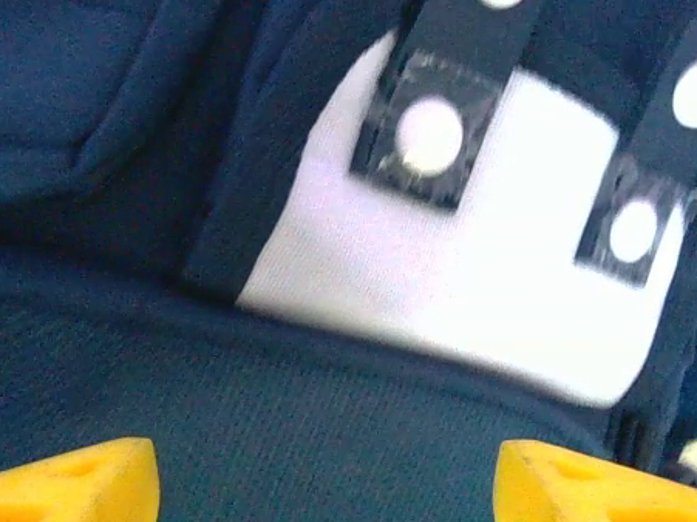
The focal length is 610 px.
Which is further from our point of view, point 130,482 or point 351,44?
point 351,44

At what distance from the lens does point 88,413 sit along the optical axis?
0.103 metres

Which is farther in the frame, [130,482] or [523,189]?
[523,189]

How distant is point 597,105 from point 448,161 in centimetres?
4.1

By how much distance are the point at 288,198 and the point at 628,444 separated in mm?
132

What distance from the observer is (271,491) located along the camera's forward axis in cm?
11.9

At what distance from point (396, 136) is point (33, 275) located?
0.218ft

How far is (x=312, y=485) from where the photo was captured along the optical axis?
12.3cm

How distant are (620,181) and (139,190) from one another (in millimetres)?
102

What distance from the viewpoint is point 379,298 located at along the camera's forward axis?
0.383 ft

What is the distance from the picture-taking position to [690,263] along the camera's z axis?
156mm

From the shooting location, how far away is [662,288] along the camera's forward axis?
0.497 feet

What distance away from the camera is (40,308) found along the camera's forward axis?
0.097m

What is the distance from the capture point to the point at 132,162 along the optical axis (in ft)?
0.339

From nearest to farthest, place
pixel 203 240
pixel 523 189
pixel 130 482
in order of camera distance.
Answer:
pixel 130 482, pixel 203 240, pixel 523 189

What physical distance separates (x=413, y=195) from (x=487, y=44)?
0.031 meters

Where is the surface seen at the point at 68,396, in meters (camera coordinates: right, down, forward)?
(-0.047, 0.023, 0.101)

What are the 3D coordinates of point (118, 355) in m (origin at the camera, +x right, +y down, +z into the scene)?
(-0.040, 0.016, 0.103)

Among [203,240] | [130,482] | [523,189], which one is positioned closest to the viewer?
[130,482]

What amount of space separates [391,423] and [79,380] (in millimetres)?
62

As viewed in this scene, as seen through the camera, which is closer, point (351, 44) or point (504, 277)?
point (351, 44)

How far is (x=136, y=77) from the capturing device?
0.098 meters

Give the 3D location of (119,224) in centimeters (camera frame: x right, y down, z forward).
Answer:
(-4.0, -0.6, 10.4)
